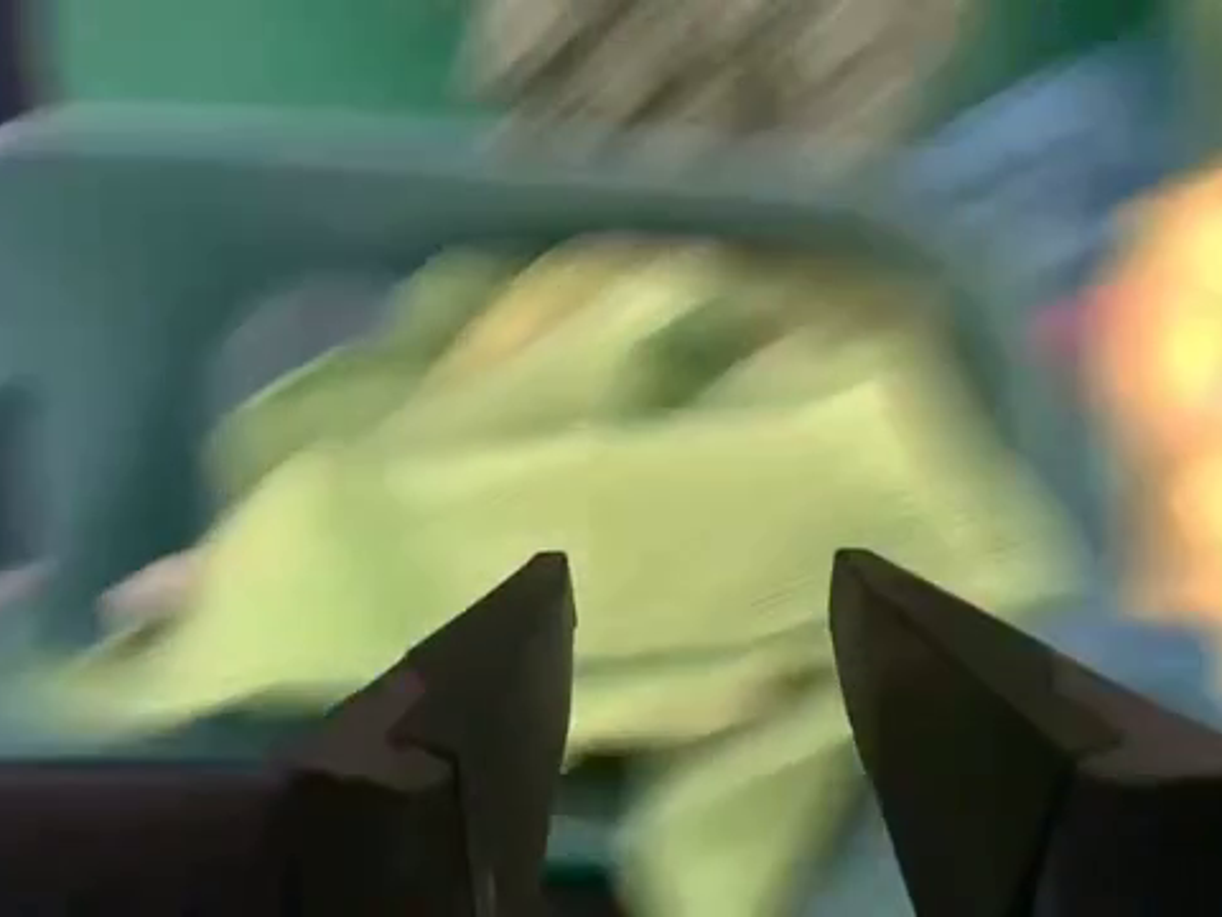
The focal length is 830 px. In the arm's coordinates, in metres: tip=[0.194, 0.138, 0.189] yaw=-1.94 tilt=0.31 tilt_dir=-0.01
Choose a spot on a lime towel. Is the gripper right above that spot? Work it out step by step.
Lime towel: at (655, 497)
Spot straight below the gripper: (712, 518)
Offset right in the picture ≈ -0.012 m
Offset up in the picture ≈ 0.004 m
Picture right, in the arm's axes = (cos(yaw), sin(yaw)) = (cos(-1.94), sin(-1.94)) = (-0.361, -0.933)
Picture up, in the arm's axes = (-sin(yaw), cos(yaw)) = (0.933, -0.361)
Move = offset right × picture right + offset up × picture up = -0.012 × (-0.361, -0.933) + 0.004 × (0.933, -0.361) = (0.008, 0.010) m
Goal = tip + move = (0.194, 0.138) + (0.008, 0.010) = (0.202, 0.148) m
Distance to move = √(0.008² + 0.010²) = 0.013 m
Lined up (within 0.02 m)? 0.013 < 0.02, so yes
